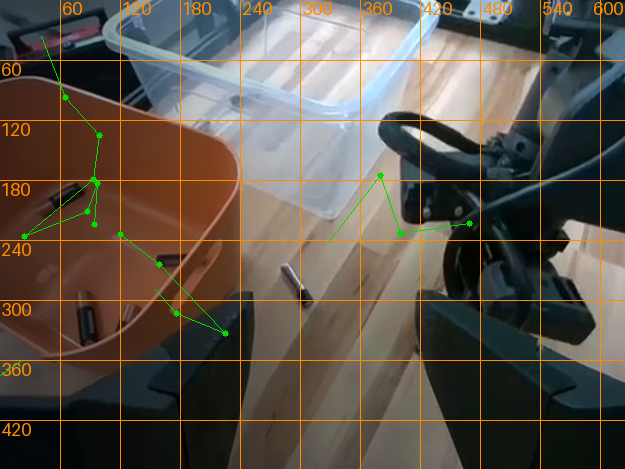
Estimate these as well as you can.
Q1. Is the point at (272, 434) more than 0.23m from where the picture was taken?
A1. yes

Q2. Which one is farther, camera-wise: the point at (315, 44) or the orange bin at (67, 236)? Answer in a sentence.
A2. That would be the point at (315, 44).

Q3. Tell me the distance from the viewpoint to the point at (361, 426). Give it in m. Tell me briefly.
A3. Around 0.309m.

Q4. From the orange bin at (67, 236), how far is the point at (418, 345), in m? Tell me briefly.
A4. Just about 0.350m.

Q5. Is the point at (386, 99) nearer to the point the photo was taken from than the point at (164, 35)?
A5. yes

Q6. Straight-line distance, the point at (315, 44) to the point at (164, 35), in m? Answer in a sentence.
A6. My estimate is 0.232m.

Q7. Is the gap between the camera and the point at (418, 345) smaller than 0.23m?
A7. no

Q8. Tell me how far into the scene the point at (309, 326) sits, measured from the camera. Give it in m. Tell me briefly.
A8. Depth: 0.356m.

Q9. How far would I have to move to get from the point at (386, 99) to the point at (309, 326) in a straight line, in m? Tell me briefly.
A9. ~0.204m

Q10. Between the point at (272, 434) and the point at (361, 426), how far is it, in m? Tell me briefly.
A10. Just about 0.065m.

